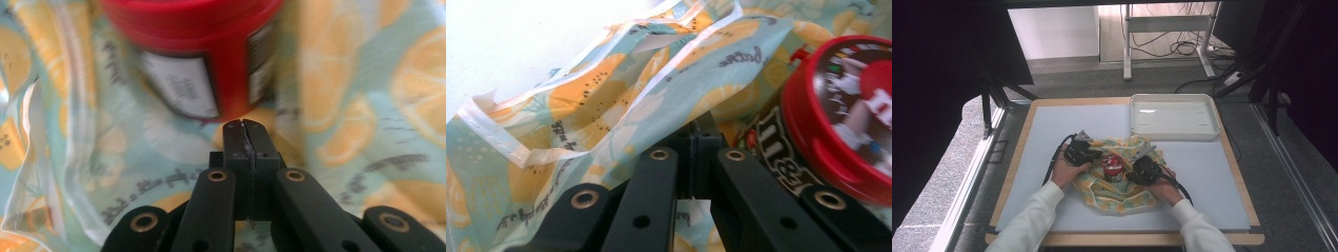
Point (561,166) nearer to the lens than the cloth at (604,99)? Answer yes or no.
Yes.
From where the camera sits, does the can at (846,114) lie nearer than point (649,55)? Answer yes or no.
Yes.
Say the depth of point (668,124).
3.2 in.
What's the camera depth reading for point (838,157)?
2.8 in.
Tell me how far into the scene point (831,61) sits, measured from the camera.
3.2 in.
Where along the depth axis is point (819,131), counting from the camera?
2.9 in.
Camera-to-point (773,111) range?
3.7 in.
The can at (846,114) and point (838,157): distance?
0.5 in.
